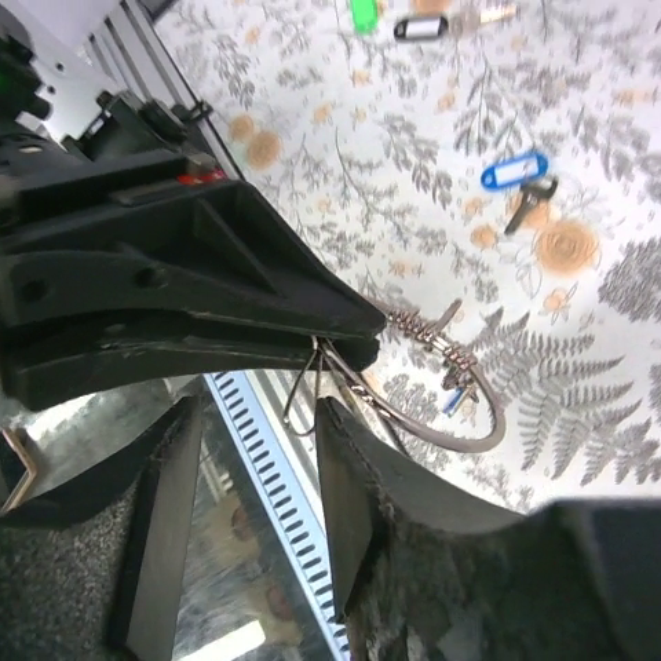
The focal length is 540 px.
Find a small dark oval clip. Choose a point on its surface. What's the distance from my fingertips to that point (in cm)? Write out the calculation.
Where the fingertips would meet: at (258, 404), depth ≈ 14.9 cm
Small dark oval clip: at (416, 28), depth ≈ 47.7 cm
Ahead = object depth - fingertip depth = 47.7 - 14.9 = 32.8 cm
Right of the fingertips ≈ 13.9 cm
Down from the fingertips ≈ -29.4 cm
Distance = √(ahead² + right² + down²) = √(32.8² + 13.9² + (-29.4)²) = 46.2 cm
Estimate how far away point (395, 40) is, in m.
0.487
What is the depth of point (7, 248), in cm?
14.4
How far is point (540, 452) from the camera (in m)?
0.381
